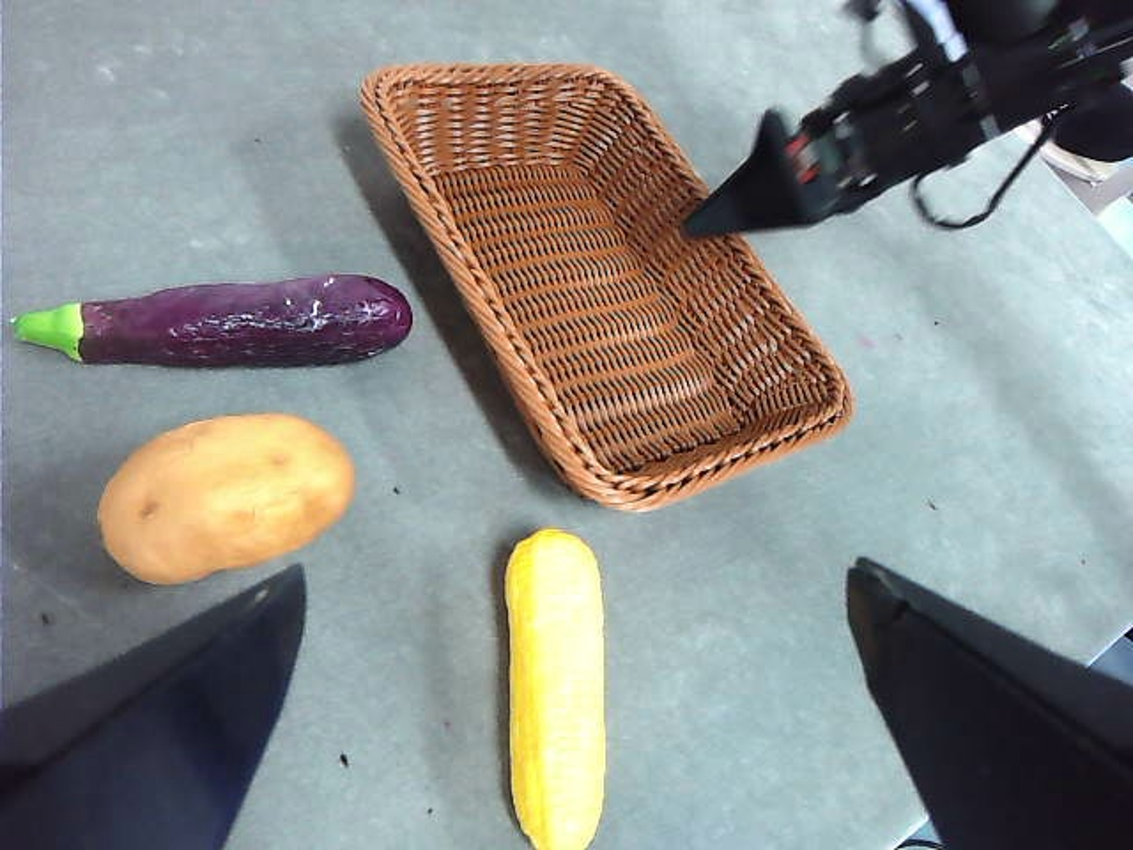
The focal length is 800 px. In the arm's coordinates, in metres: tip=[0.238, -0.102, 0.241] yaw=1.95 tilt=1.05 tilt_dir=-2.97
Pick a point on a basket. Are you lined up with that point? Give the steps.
Basket: at (662, 370)
Going straight down, the gripper lands at: (374, 848)
Offset right in the picture ≈ 0.133 m
Offset up in the picture ≈ 0.267 m
Picture right, in the arm's axes = (cos(yaw), sin(yaw)) = (cos(1.95), sin(1.95)) = (-0.370, 0.929)
Picture up, in the arm's axes = (-sin(yaw), cos(yaw)) = (-0.929, -0.370)
Move = offset right * picture right + offset up * picture up = 0.133 * (-0.370, 0.929) + 0.267 * (-0.929, -0.370) = (-0.297, 0.025) m
Goal = tip + move = (0.238, -0.102) + (-0.297, 0.025) = (-0.059, -0.077) m
Length of the move = sqrt((-0.297)^2 + 0.025^2) = 0.298 m
Lined up (within 0.02 m)? 0.298 >= 0.02, so no
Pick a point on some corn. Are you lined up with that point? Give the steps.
Corn: at (553, 588)
Going straight down, the gripper lands at: (374, 848)
Offset right in the picture ≈ 0.057 m
Offset up in the picture ≈ 0.096 m
Picture right, in the arm's axes = (cos(yaw), sin(yaw)) = (cos(1.95), sin(1.95)) = (-0.370, 0.929)
Picture up, in the arm's axes = (-sin(yaw), cos(yaw)) = (-0.929, -0.370)
Move = offset right * picture right + offset up * picture up = 0.057 * (-0.370, 0.929) + 0.096 * (-0.929, -0.370) = (-0.110, 0.017) m
Goal = tip + move = (0.238, -0.102) + (-0.110, 0.017) = (0.128, -0.085) m
Length of the move = sqrt((-0.110)^2 + 0.017^2) = 0.111 m
Lined up (within 0.02 m)? 0.111 >= 0.02, so no
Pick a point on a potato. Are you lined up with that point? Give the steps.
Potato: at (231, 491)
Going straight down, the gripper lands at: (374, 848)
Offset right in the picture ≈ -0.078 m
Offset up in the picture ≈ 0.106 m
Picture right, in the arm's axes = (cos(yaw), sin(yaw)) = (cos(1.95), sin(1.95)) = (-0.370, 0.929)
Picture up, in the arm's axes = (-sin(yaw), cos(yaw)) = (-0.929, -0.370)
Move = offset right * picture right + offset up * picture up = -0.078 * (-0.370, 0.929) + 0.106 * (-0.929, -0.370) = (-0.070, -0.112) m
Goal = tip + move = (0.238, -0.102) + (-0.070, -0.112) = (0.168, -0.214) m
Length of the move = sqrt((-0.070)^2 + (-0.112)^2) = 0.132 m
Lined up (within 0.02 m)? 0.132 >= 0.02, so no
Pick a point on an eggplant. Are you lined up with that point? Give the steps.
Eggplant: at (324, 319)
Going straight down, the gripper lands at: (374, 848)
Offset right in the picture ≈ -0.063 m
Offset up in the picture ≈ 0.216 m
Picture right, in the arm's axes = (cos(yaw), sin(yaw)) = (cos(1.95), sin(1.95)) = (-0.370, 0.929)
Picture up, in the arm's axes = (-sin(yaw), cos(yaw)) = (-0.929, -0.370)
Move = offset right * picture right + offset up * picture up = -0.063 * (-0.370, 0.929) + 0.216 * (-0.929, -0.370) = (-0.177, -0.138) m
Goal = tip + move = (0.238, -0.102) + (-0.177, -0.138) = (0.061, -0.240) m
Length of the move = sqrt((-0.177)^2 + (-0.138)^2) = 0.224 m
Lined up (within 0.02 m)? 0.224 >= 0.02, so no
